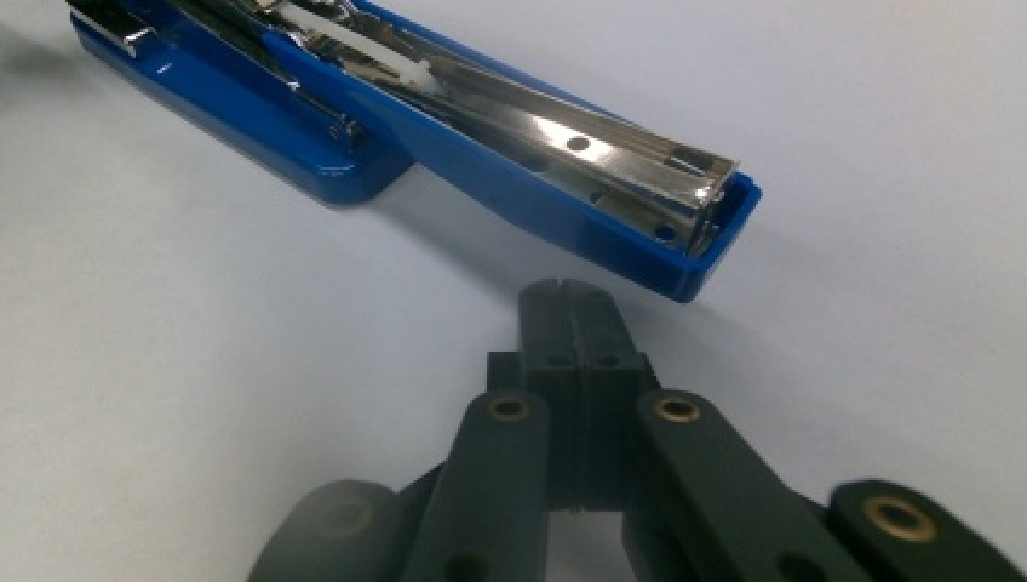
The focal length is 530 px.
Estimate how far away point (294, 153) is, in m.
0.133
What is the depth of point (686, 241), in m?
0.086
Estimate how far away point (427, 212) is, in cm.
13.5
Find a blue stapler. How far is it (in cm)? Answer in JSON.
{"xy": [347, 95], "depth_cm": 11.7}
